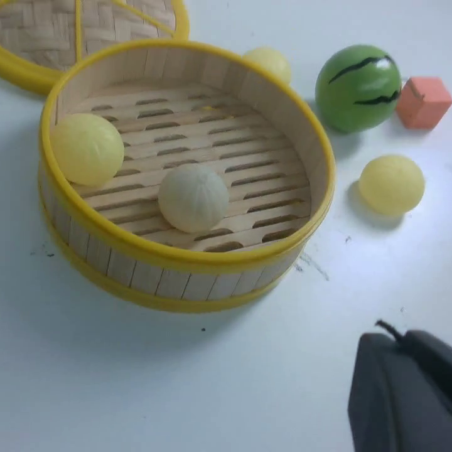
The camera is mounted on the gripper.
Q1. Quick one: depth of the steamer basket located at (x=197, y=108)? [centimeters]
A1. Approximately 48.9 cm.

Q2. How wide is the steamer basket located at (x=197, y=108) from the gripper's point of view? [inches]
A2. 8.4 in, roughly.

